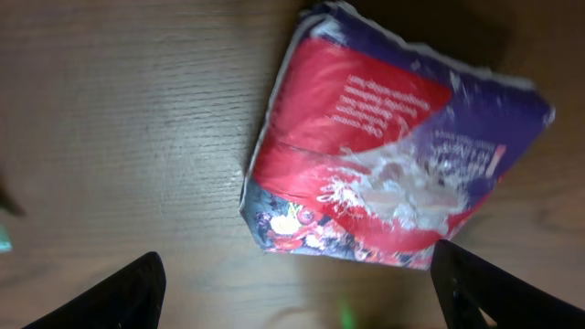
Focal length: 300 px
Question: Determine the axial distance between the fingertips and the packet at pixel (398, 131).
Answer: 59 millimeters

Question: What side-to-side motion aligns the claw with the packet at pixel (398, 131)?
Answer: 50 millimeters right

Question: Am I supposed to move up or down in my camera frame to point at the packet at pixel (398, 131)?
Answer: Up

